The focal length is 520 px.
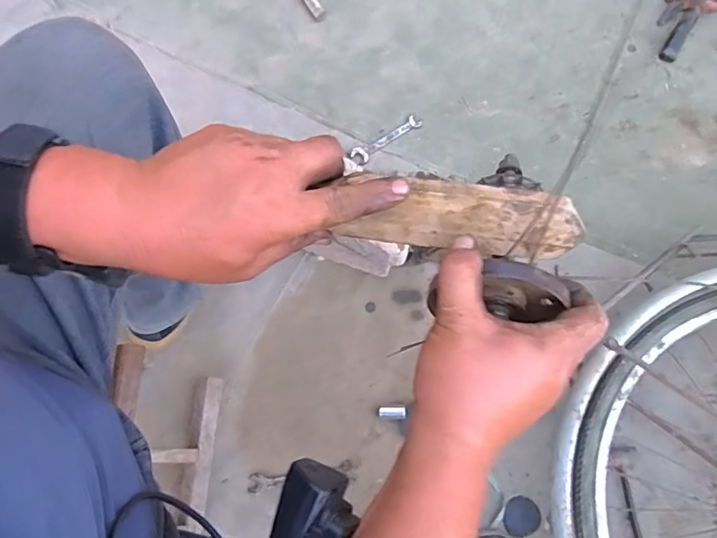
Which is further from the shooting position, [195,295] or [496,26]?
[496,26]

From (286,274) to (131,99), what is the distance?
0.47 m

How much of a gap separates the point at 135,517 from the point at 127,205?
0.21 metres

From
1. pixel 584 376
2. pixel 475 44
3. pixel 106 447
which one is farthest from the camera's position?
pixel 475 44

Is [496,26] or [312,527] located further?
[496,26]

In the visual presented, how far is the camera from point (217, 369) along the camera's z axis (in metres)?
0.81

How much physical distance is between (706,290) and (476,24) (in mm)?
654

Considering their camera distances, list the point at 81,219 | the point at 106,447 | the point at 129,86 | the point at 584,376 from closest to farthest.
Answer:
the point at 81,219
the point at 106,447
the point at 129,86
the point at 584,376

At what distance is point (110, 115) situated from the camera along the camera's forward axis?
429 mm

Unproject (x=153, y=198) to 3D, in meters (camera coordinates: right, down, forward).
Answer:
(-0.110, -0.038, 0.282)

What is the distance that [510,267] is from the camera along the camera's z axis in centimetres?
30.0

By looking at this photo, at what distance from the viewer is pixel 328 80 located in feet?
3.25

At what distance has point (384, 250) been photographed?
2.527 feet

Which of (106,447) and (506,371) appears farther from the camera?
(106,447)

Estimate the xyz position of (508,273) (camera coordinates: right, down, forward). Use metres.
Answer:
(0.086, 0.003, 0.299)

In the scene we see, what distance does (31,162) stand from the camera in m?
0.27

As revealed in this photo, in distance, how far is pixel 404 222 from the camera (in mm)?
331

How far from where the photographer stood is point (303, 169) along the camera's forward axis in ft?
0.98

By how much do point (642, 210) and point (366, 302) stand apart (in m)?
0.51

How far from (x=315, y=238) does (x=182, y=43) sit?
86.6 cm

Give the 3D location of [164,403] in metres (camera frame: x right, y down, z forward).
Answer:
(-0.289, 0.201, 0.783)

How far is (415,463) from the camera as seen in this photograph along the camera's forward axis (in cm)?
27.2

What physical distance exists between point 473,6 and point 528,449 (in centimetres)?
85.0
